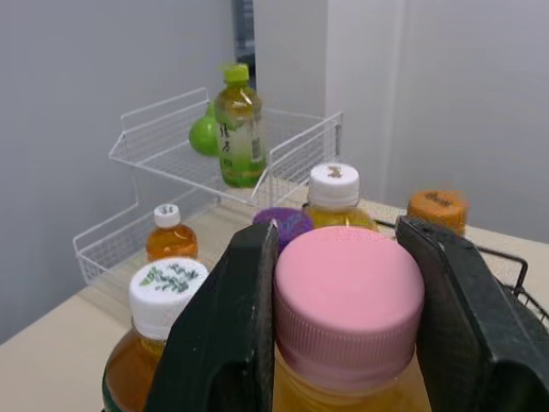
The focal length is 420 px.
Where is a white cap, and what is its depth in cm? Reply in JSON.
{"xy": [165, 285], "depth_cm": 16.3}
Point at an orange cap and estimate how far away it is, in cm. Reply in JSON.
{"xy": [452, 201], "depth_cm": 23.3}
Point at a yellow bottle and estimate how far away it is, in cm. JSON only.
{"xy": [335, 182], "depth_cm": 25.7}
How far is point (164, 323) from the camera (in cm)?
15.8
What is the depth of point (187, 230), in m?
0.510
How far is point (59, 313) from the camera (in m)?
0.560
